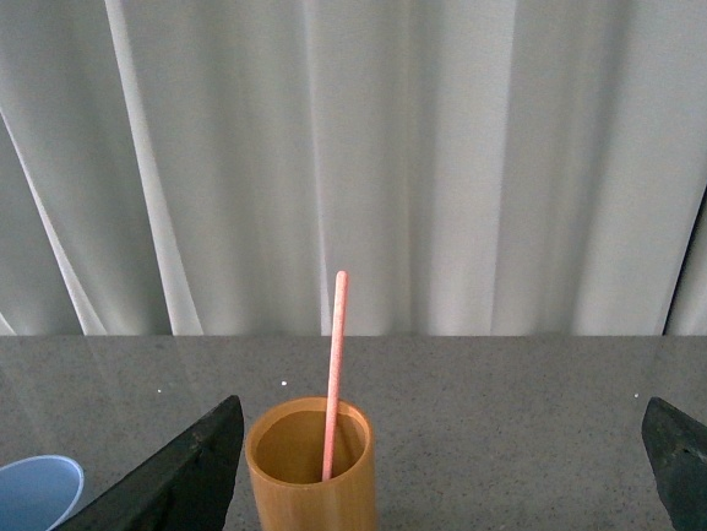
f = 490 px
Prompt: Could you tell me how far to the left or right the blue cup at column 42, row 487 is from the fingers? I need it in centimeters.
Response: 24.9 centimetres to the left

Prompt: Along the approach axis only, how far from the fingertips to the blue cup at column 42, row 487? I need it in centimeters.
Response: 14.6 centimetres

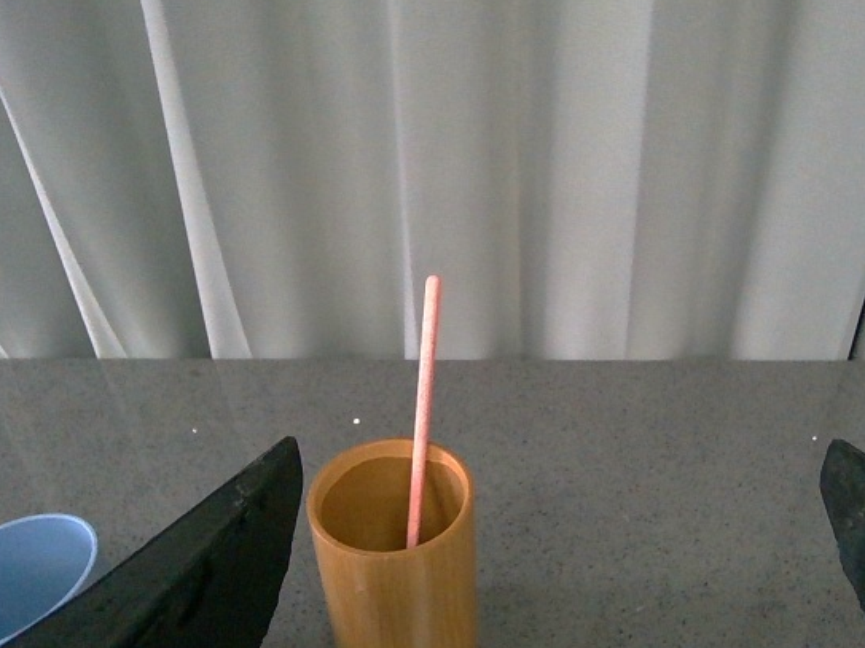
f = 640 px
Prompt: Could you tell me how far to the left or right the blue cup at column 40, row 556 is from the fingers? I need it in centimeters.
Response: 24.8 centimetres to the left

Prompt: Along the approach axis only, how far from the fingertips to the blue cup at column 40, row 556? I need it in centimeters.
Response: 14.5 centimetres

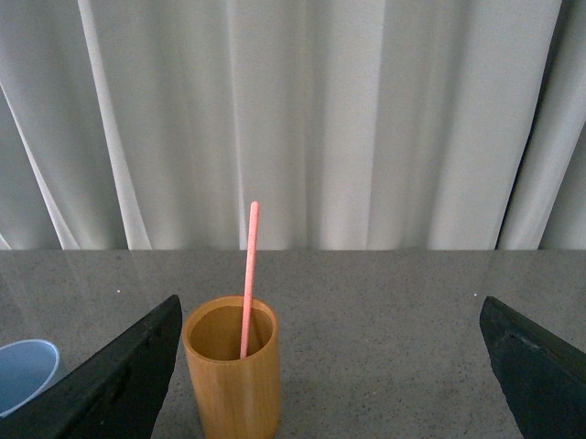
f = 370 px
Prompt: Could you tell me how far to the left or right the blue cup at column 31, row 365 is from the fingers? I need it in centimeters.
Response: 24.7 centimetres to the left

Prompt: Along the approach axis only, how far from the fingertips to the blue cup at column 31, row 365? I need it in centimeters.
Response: 14.3 centimetres

